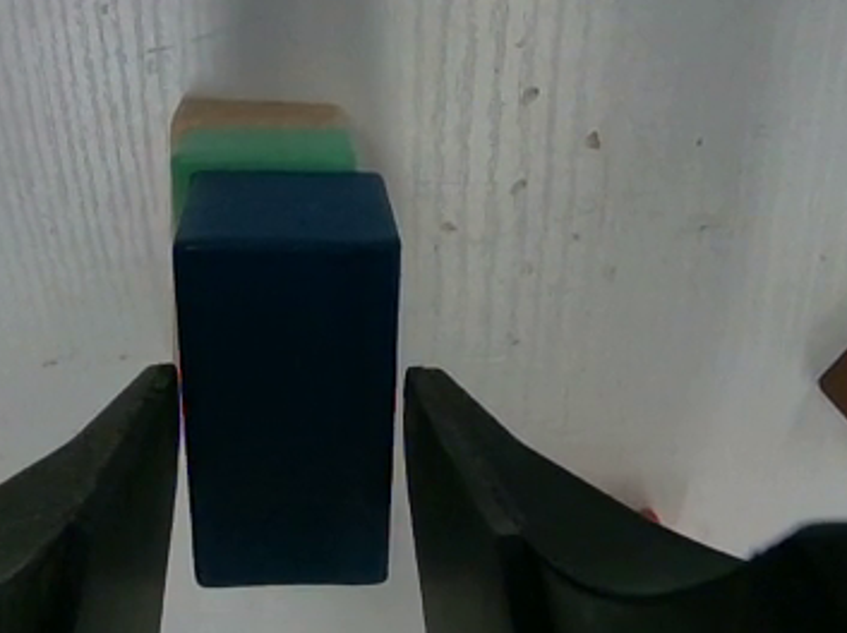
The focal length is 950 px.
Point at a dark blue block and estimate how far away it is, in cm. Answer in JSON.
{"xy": [289, 375], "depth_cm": 13.4}
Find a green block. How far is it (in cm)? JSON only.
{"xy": [265, 152], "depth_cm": 15.4}
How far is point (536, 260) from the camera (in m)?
0.188
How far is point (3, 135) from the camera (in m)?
0.176
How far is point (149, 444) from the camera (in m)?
0.113
